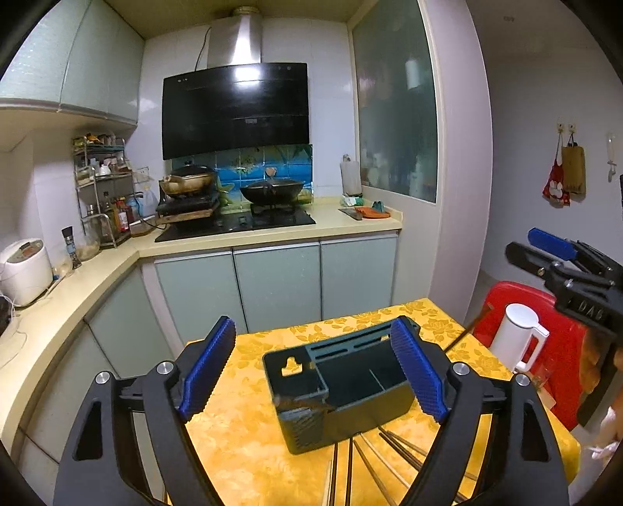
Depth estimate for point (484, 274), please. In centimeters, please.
199.5 cm from the camera.
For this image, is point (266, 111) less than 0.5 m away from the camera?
Nope
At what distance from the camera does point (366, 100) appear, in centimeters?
It's roughly 117.6 cm from the lens.
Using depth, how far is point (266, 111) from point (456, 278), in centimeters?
The distance is about 126.3 cm.
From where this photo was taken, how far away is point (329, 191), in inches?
Looks like 59.0 in.
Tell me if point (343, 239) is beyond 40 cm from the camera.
Yep
